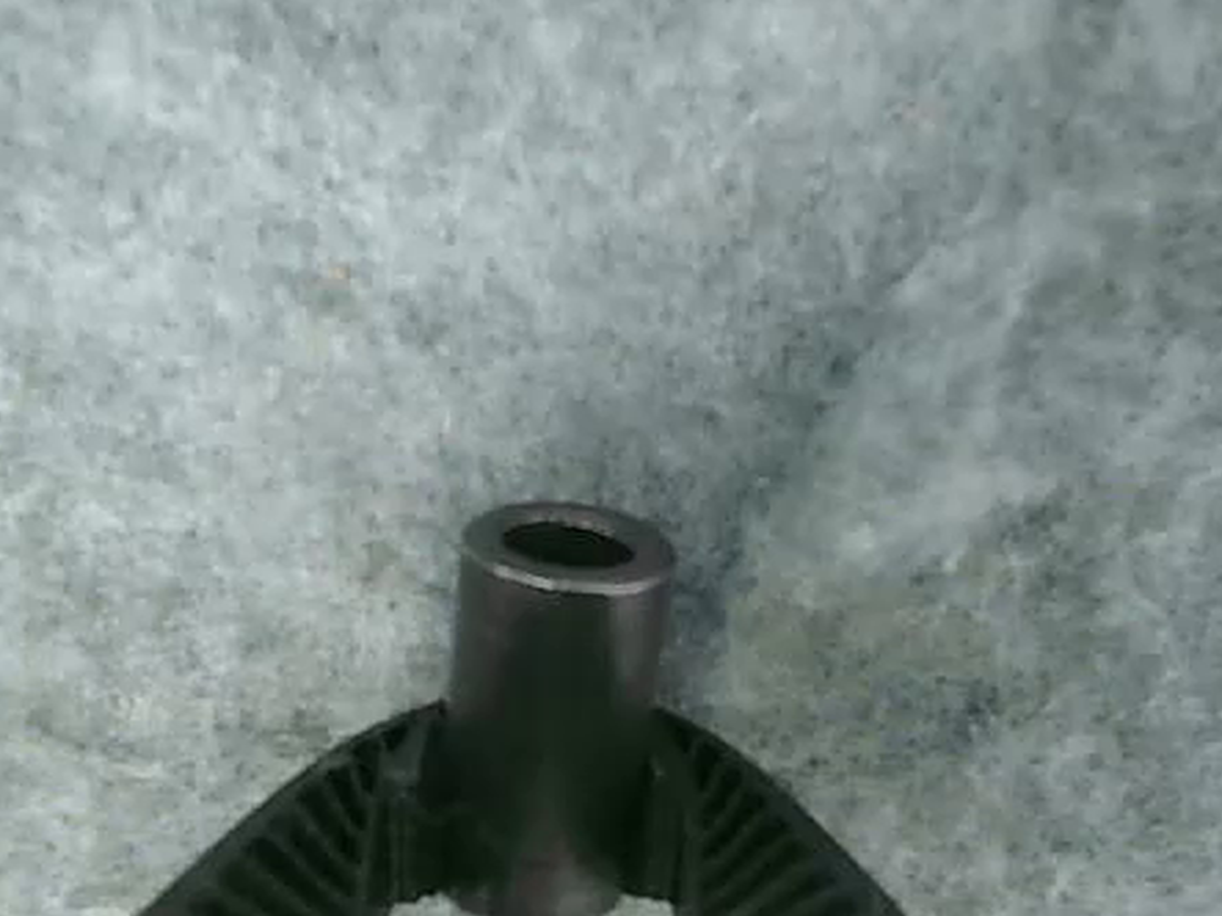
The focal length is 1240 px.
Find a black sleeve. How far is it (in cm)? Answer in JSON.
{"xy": [561, 666], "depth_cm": 10.0}
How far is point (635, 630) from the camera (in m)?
0.102
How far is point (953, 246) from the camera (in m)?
0.117
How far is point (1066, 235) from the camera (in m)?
0.117
